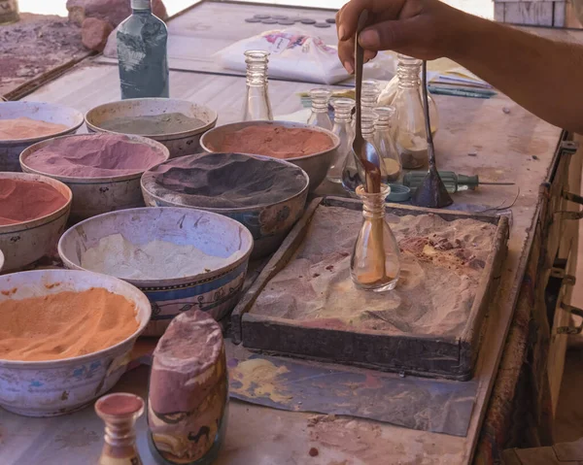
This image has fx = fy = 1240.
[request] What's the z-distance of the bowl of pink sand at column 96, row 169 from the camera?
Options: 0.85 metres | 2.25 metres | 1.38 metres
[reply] 1.38 metres
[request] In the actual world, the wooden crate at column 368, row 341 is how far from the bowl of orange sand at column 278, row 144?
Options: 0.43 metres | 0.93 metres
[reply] 0.43 metres
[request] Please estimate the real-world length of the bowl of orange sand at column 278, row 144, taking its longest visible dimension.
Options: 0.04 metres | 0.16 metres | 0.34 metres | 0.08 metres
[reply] 0.16 metres
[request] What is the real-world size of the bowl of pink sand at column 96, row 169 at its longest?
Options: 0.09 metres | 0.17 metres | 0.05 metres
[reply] 0.17 metres
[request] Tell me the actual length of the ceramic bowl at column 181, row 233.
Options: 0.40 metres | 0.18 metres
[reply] 0.18 metres
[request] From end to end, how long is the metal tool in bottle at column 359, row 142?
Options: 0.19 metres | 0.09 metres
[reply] 0.19 metres
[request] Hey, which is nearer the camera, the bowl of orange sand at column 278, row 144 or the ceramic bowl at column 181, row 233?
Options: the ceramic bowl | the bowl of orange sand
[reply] the ceramic bowl
